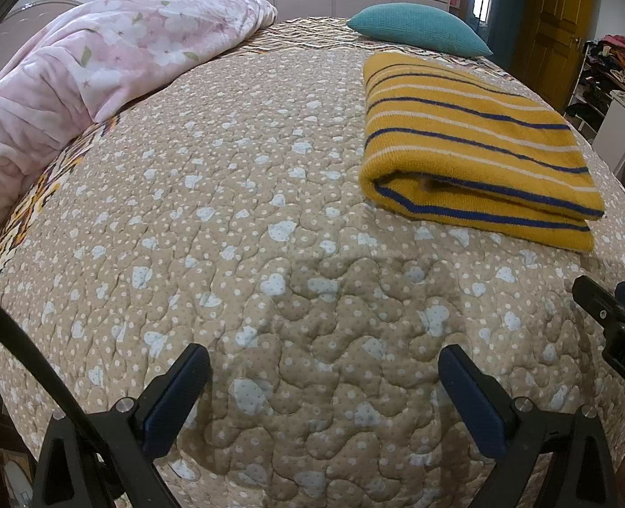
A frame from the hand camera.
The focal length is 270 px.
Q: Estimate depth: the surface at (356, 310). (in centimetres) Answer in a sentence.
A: Measured from the camera, the surface at (356, 310) is 13.0 centimetres away.
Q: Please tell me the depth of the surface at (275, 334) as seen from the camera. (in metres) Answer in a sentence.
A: The depth of the surface at (275, 334) is 0.124 metres.
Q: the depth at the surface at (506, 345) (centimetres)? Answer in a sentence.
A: From the lens, the surface at (506, 345) is about 11.0 centimetres away.
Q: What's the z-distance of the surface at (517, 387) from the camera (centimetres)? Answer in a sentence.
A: In this image, the depth of the surface at (517, 387) is roughly 9.6 centimetres.
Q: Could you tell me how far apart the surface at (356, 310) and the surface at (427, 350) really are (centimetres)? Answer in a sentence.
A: The 3D distance between the surface at (356, 310) and the surface at (427, 350) comes to 4.0 centimetres.
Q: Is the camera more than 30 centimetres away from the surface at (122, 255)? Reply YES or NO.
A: NO
